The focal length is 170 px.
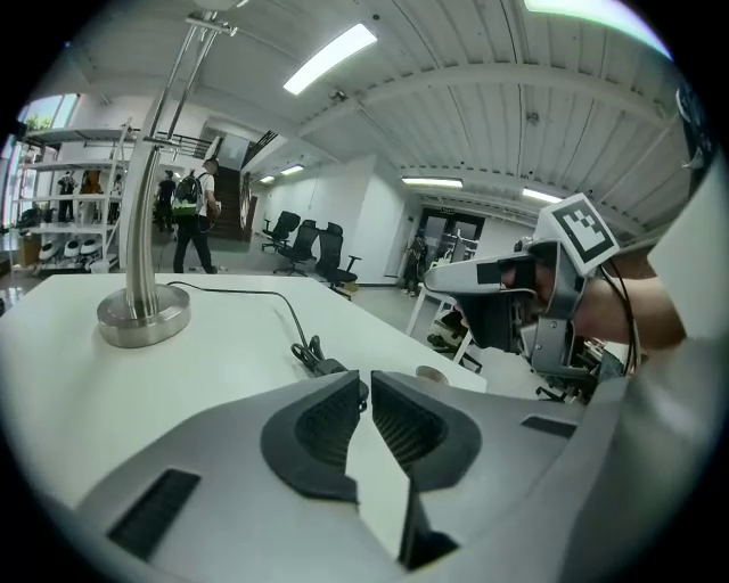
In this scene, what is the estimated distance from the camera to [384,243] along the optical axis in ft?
13.18

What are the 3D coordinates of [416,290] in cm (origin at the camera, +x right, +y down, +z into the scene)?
(145.8, 4.9, 479.3)

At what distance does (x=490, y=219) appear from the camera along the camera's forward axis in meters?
3.73

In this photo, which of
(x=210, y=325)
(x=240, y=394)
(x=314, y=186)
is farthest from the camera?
(x=314, y=186)

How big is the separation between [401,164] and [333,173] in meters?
1.59

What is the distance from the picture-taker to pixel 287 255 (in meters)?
2.98

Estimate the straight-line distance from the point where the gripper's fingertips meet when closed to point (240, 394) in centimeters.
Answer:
14.6

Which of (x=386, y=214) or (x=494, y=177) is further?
(x=386, y=214)

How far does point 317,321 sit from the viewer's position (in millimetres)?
333

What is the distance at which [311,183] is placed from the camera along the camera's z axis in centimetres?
405.2

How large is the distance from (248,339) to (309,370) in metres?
0.10

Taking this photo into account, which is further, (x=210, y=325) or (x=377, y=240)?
(x=377, y=240)

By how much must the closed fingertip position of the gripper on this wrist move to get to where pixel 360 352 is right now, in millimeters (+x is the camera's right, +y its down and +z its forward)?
(-16, 52, 167)

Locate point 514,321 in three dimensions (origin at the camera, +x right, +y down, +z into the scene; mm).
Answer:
(157, 34, 147)

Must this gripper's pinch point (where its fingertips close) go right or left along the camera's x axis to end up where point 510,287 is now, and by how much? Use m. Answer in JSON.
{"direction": "right", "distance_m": 0.125}

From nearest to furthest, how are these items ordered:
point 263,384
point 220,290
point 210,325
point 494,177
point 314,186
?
point 263,384 < point 210,325 < point 220,290 < point 494,177 < point 314,186

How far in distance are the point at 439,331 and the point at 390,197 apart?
3.02 metres

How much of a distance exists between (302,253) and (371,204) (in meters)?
1.70

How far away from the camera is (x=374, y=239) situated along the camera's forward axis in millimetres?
3720

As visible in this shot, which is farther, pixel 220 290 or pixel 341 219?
pixel 341 219

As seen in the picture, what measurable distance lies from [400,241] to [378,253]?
0.91 m

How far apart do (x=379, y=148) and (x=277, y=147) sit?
7.613 feet

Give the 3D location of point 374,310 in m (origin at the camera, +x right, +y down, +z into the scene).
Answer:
(0.147, 0.350, 2.823)

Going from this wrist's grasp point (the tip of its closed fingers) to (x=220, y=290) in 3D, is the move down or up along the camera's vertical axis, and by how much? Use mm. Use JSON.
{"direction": "up", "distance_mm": 50}

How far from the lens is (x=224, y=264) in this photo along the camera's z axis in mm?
2543

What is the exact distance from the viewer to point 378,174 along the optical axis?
122.15 inches

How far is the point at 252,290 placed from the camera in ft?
1.13
